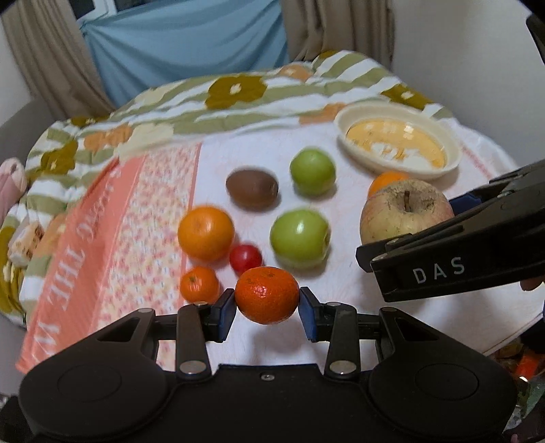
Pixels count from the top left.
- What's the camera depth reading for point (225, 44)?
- It's 1143 millimetres away.
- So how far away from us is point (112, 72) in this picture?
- That's 1090 millimetres.
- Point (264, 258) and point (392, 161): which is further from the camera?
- Point (392, 161) is more distant.
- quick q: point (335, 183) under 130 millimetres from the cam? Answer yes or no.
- No.
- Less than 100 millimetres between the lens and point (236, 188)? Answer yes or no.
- No.
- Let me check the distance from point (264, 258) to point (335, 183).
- It's about 134 millimetres.
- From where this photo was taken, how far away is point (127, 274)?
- 258 millimetres, roughly.
